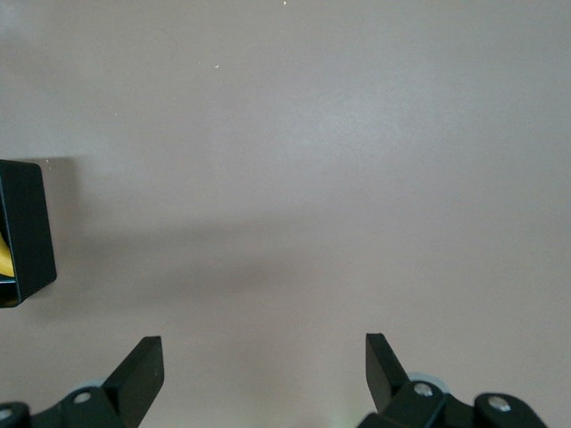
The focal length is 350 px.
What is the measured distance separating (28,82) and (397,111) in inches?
25.37

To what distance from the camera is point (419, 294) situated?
637 mm

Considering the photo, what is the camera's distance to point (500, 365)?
65.3 centimetres

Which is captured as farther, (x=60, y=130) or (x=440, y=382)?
(x=440, y=382)

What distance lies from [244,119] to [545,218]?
0.561 meters

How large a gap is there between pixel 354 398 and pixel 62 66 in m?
0.814

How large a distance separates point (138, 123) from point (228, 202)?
0.210m

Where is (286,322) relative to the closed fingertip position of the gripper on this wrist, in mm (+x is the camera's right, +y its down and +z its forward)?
(9, 143, 489)

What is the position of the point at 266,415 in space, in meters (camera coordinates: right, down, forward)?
(-0.043, 0.399, 0.684)

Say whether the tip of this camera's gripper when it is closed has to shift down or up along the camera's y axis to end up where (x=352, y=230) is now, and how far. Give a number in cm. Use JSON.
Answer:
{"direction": "up", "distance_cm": 3.3}

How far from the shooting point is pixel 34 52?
0.592 meters

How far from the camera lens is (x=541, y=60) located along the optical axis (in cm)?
57.1

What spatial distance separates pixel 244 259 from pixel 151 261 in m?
0.176

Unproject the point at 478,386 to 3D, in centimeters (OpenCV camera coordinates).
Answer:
(36.9, 33.1, 66.1)

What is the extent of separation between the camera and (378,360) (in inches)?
4.96

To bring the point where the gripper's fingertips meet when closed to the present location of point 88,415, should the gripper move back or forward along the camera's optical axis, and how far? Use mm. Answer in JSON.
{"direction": "back", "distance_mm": 68}

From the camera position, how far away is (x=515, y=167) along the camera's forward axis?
59.8 centimetres

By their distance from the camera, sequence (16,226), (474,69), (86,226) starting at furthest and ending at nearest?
(86,226), (474,69), (16,226)

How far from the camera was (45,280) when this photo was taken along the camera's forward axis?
0.602m

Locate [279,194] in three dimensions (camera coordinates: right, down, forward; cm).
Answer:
(-1.4, -3.7, 61.8)

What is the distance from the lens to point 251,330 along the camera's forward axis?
0.658 m

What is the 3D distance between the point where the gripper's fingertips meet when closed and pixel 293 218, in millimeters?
463

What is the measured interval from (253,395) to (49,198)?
0.538m

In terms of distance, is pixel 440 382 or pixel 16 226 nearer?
pixel 16 226

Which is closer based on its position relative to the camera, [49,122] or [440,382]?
[49,122]

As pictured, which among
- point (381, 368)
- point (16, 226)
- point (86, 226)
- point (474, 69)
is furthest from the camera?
point (86, 226)

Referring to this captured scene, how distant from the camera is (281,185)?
0.615m
